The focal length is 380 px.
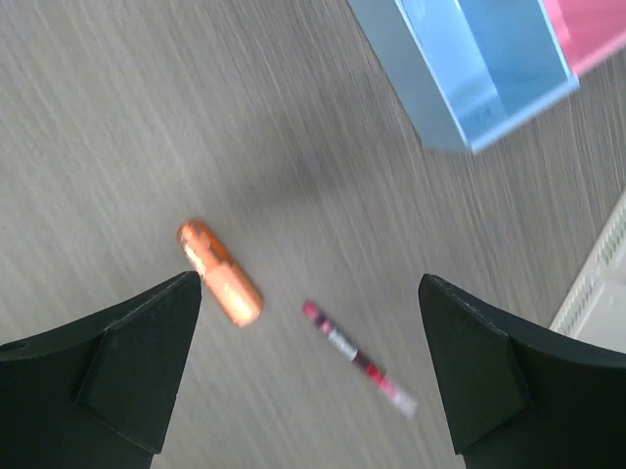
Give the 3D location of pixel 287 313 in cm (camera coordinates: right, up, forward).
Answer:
(-2.2, -6.2, 30.2)

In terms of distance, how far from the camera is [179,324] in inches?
4.98

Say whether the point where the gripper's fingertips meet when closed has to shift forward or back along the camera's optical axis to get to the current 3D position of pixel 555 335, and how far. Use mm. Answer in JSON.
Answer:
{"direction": "back", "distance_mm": 63}

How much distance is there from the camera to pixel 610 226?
33.2cm

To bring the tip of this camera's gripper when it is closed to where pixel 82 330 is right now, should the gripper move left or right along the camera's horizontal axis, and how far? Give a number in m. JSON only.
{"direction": "left", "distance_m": 0.049}

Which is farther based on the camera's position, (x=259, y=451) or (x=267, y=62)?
(x=259, y=451)

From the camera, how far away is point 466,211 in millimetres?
310

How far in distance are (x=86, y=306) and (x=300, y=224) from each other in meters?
0.166

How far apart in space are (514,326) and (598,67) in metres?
0.319

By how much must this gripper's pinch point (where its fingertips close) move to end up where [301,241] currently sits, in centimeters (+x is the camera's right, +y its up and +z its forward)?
(-0.7, 1.2, 14.2)

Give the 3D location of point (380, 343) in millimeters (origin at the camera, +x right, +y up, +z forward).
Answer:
(56, -92, 322)

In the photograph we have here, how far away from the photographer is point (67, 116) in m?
0.246

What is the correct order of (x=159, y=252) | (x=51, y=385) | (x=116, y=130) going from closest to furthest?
1. (x=51, y=385)
2. (x=116, y=130)
3. (x=159, y=252)

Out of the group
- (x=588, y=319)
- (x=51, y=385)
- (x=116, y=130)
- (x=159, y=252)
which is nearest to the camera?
(x=51, y=385)

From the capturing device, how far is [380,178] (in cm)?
29.1

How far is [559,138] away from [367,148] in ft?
0.540

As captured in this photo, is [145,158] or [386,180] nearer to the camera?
[145,158]

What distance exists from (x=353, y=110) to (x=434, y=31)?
80 mm

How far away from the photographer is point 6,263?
0.258m

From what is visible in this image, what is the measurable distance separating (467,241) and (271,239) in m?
0.161

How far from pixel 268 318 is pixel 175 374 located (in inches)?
7.00

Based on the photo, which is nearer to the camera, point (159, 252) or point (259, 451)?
point (159, 252)

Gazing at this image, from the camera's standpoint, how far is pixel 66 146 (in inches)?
9.80

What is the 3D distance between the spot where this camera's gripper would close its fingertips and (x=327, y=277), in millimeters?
153

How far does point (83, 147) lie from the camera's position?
251 millimetres

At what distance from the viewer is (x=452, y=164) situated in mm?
299

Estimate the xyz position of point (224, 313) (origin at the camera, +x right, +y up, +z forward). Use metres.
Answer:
(-0.069, -0.060, 0.293)
